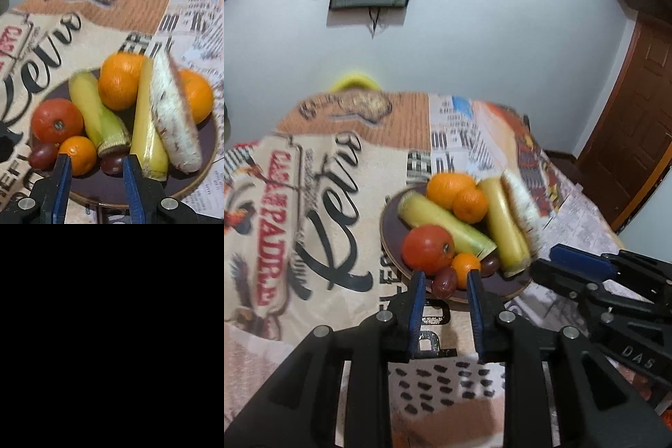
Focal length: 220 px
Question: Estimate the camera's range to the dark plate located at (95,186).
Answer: 18.2 cm

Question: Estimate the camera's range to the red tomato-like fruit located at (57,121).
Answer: 18.9 cm

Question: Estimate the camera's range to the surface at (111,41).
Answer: 36.2 cm

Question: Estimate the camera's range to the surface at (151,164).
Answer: 16.1 cm

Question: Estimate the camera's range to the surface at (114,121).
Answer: 19.8 cm

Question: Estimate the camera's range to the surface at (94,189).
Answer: 17.8 cm

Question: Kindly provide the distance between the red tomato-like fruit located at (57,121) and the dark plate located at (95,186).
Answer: 6.4 cm

